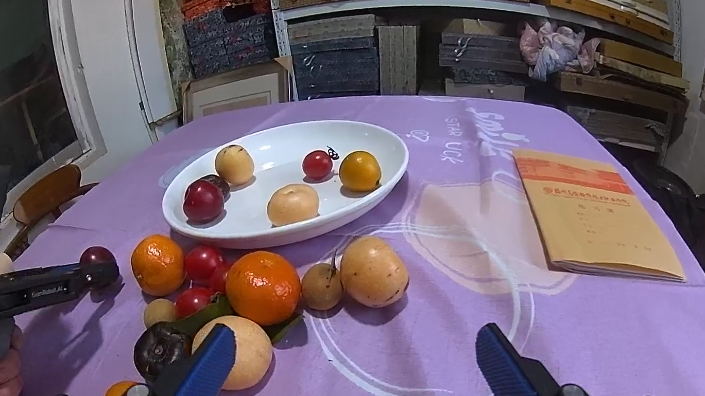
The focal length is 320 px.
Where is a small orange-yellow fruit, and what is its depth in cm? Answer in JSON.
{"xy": [360, 171], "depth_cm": 27.8}
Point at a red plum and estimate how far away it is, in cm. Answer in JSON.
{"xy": [204, 202], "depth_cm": 26.2}
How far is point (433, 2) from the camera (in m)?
0.970
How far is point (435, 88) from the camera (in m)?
1.276
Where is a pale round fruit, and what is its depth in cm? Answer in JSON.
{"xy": [249, 356], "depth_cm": 14.9}
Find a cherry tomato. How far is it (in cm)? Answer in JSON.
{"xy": [317, 164], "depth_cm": 31.2}
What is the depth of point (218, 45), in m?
1.318
